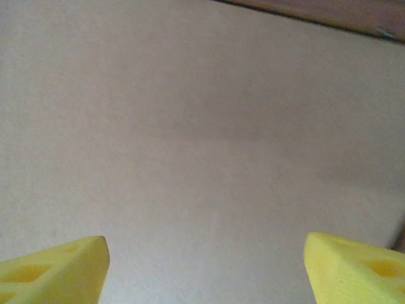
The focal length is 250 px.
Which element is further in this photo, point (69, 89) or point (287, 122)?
point (69, 89)

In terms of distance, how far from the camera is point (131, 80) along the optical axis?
0.488ft

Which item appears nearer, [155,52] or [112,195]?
[155,52]

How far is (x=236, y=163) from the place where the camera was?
0.14 m

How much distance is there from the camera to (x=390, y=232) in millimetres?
122

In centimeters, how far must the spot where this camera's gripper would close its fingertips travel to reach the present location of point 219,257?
6.5

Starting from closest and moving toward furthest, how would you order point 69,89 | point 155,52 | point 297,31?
point 297,31 → point 155,52 → point 69,89

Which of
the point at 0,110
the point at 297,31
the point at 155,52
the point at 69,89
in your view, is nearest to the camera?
the point at 297,31

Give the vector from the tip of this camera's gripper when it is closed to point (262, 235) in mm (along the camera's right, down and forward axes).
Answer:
(33, 12, 48)

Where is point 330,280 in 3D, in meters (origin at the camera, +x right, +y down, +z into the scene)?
(0.040, 0.040, 0.076)

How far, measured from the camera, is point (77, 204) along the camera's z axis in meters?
0.18

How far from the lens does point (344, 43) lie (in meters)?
0.12

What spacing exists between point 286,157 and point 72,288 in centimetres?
10.8

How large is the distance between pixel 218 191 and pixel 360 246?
0.08 metres

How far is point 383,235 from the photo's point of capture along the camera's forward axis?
12.4 centimetres

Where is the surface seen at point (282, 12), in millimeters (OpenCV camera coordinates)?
(39, -70, 122)

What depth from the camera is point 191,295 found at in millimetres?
160

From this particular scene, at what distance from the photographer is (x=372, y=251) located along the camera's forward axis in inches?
2.89

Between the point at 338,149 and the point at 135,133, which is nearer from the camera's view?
the point at 338,149

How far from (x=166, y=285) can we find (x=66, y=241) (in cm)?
8.4

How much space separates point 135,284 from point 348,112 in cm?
17.1

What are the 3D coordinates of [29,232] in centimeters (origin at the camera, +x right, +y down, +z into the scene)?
(-13.8, 6.4, 19.4)

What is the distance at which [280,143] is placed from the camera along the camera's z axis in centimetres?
13.1

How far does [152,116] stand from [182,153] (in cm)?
2.9

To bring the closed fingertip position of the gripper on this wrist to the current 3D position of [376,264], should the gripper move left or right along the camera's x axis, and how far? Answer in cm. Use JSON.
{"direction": "right", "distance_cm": 4.9}

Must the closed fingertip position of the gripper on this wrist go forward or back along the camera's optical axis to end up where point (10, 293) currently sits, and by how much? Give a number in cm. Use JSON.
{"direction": "back", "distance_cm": 3.5}

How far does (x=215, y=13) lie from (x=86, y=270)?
130 millimetres
